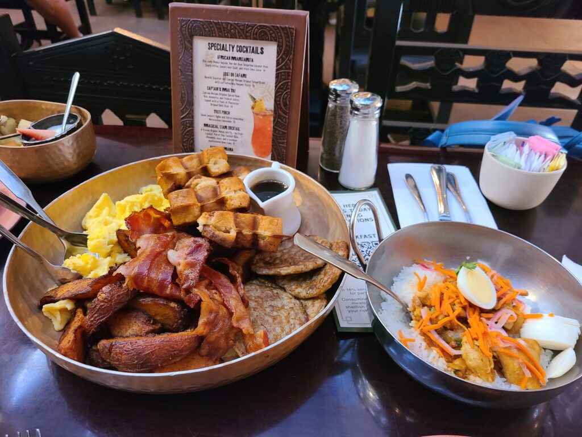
[request] How far is the metal spoon located at [342, 265] from me, looking through this camera?
[reply] 41.9 cm.
[request] which one is more distant the scrambled egg located at [107, 229] or the white napkin located at [430, 195]
[reply] The white napkin.
[request] Which one is deeper in the image, the spot at [185, 45] or the spot at [94, 330]?
[reply] The spot at [185, 45].
[request] Say the depth of the salt shaker located at [361, 142].
[reply] 58.8 cm.
[request] The spot at [436, 259] or the spot at [336, 139], which one's closer?
[reply] The spot at [436, 259].
[request] how far is it the salt shaker located at [361, 142] to the white napkin located at [430, 195]
[reply] 11.1 cm.
[request] If I drew a straight line from the scrambled egg located at [107, 229] to the metal spoon located at [342, 265], how long would it be?
[reply] 23.9 cm.
